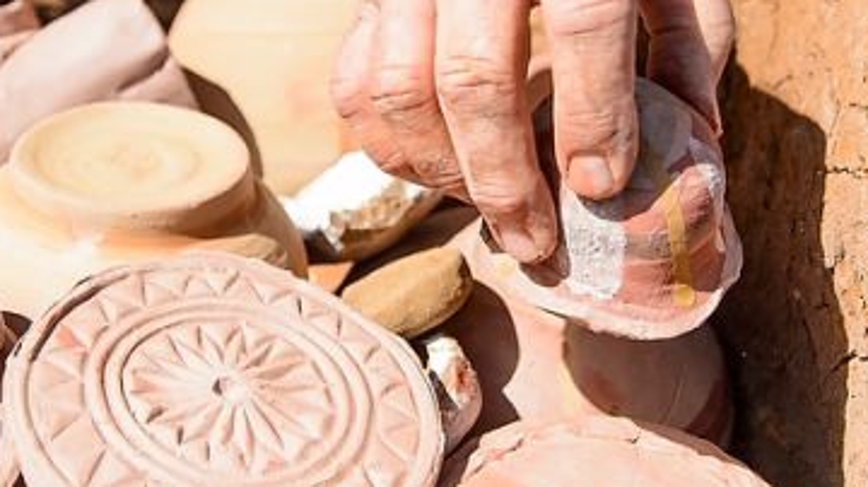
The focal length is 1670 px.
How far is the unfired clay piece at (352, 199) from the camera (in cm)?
65.9
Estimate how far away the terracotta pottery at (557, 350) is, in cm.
61.0
